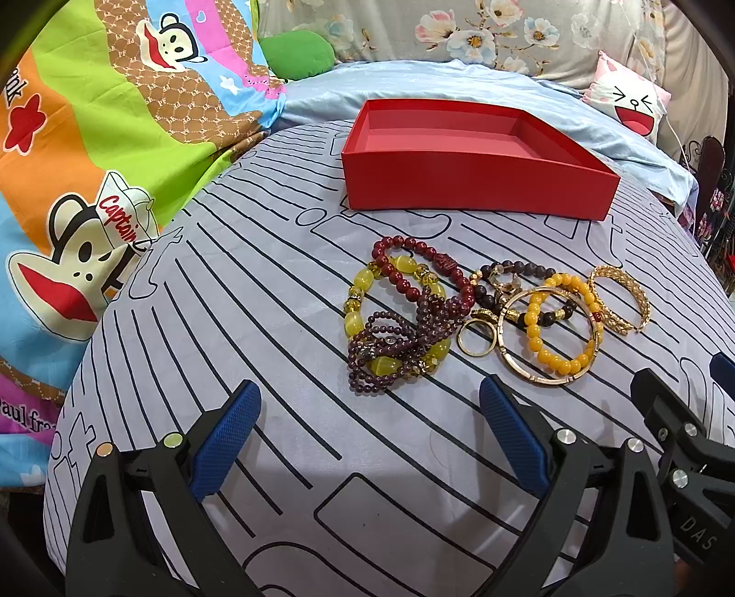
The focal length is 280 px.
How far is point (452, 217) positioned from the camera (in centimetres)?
19.9

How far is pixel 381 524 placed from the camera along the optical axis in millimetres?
84

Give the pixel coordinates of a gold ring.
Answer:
(475, 340)

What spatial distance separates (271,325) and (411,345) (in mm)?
78

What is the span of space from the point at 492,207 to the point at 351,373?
0.164 metres

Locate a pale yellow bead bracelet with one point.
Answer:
(361, 286)

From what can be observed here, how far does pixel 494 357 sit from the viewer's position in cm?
12.7

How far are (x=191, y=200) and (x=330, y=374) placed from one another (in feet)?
0.928

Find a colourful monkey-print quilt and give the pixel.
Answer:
(92,137)

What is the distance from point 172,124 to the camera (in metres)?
0.306

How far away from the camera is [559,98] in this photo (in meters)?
0.635

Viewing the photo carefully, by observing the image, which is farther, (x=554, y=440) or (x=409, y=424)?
(x=409, y=424)

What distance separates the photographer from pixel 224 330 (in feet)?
0.494

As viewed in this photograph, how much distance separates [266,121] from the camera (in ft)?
1.466

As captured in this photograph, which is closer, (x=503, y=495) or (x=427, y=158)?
(x=503, y=495)

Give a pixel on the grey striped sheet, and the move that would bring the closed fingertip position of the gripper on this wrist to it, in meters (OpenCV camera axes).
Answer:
(229, 321), offset (-0.082, -0.021, 0.024)

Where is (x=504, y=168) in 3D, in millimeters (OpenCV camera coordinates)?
(97, -92, 168)

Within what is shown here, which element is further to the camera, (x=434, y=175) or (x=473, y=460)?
(x=434, y=175)

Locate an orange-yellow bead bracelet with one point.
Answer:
[562, 321]

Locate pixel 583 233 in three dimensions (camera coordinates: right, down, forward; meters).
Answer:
(0.181, -0.055, 0.181)

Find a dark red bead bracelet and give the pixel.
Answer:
[415, 269]

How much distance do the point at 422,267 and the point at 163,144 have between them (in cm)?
41.1

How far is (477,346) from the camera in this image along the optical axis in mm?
133
